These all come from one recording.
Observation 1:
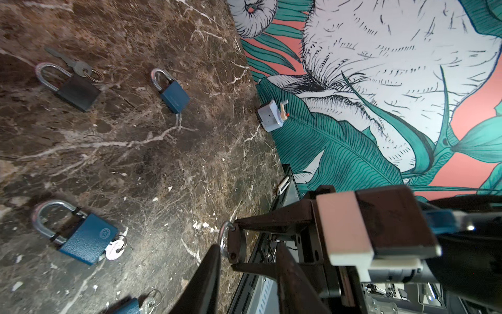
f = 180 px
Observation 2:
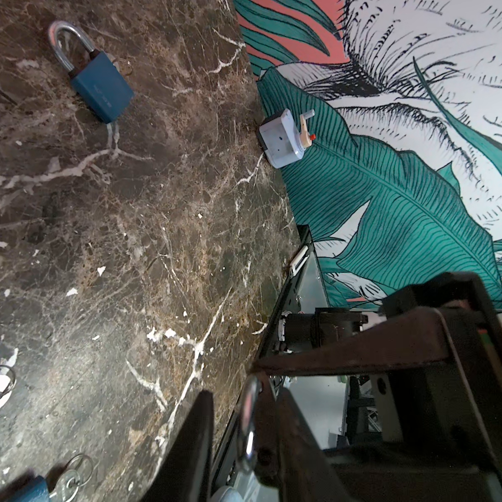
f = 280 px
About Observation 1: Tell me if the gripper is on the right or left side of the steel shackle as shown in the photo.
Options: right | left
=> right
